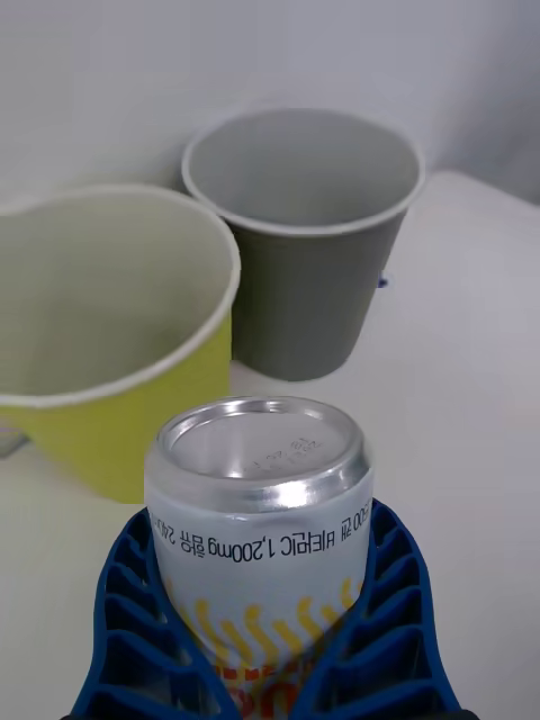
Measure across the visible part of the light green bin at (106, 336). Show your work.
Actual size ≈ 28.4 cm
Opposite edges: (120, 186), (120, 502)
Size in pixels = 502 - 186 = 316 px
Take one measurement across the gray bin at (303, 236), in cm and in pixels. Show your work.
Actual size ≈ 18.3 cm
Opposite edges: (191, 194), (380, 274)
Size in pixels = √((380 - 191)² + (274 - 194)²) = 205 px
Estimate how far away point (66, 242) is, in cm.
36.9
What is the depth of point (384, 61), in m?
0.514
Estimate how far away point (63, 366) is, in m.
0.430
